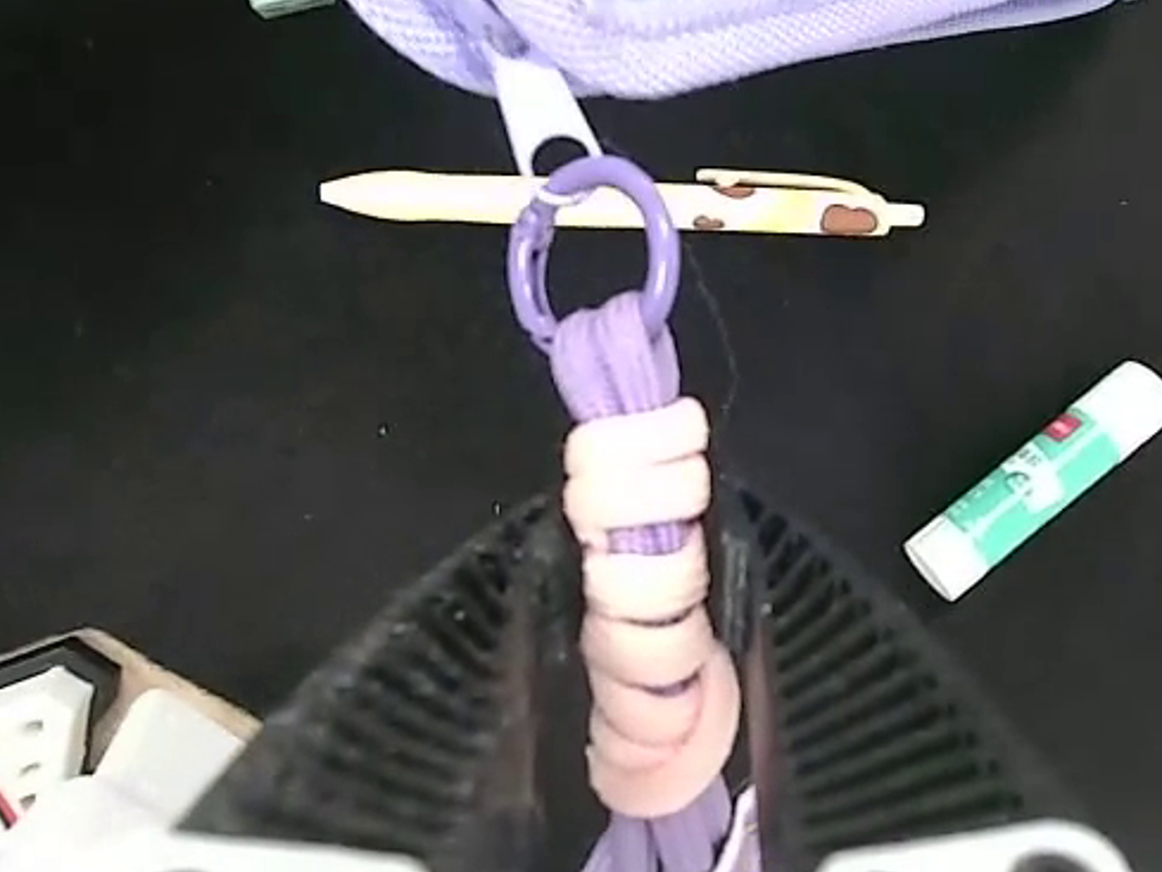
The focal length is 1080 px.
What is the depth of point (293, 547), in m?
0.255
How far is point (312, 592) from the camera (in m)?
0.258
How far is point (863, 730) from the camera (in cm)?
9.5
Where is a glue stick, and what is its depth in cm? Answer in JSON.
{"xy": [1044, 476], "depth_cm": 30.0}
